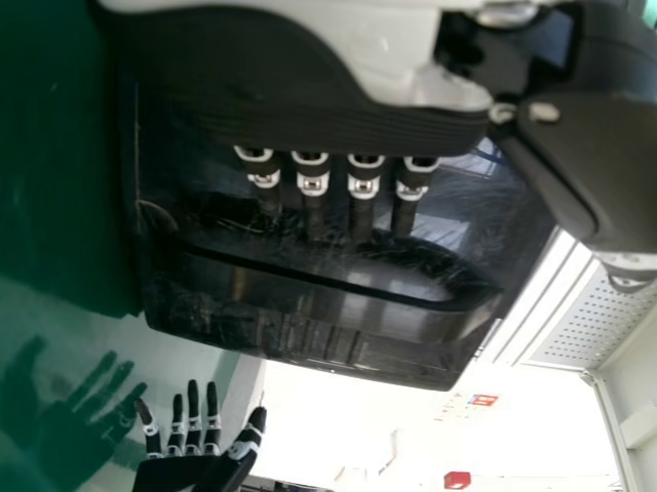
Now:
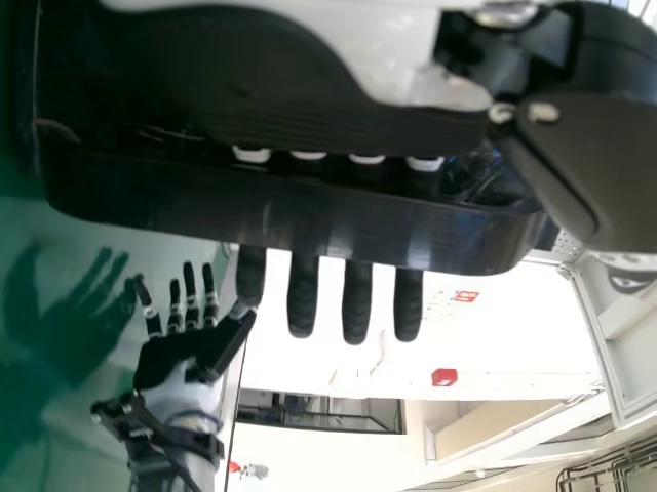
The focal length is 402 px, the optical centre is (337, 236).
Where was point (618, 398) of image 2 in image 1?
out of view
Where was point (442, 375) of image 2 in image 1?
[455, 478]
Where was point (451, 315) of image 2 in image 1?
[467, 418]
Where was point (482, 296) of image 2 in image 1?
[501, 400]
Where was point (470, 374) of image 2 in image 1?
[484, 478]
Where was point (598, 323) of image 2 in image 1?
[620, 431]
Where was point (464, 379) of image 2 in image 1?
[477, 483]
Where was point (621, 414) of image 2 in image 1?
out of view
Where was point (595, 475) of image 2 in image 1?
out of view
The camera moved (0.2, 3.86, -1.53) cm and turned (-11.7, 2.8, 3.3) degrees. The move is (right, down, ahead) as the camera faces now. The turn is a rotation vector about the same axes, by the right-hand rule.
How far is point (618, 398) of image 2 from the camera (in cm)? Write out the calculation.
In image 1: out of view, so can't triangulate
Estimated depth: about 60.8 cm
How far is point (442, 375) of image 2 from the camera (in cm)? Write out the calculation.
In image 1: (455, 478)
Lens distortion: too large to triangulate
Estimated depth: about 117.2 cm
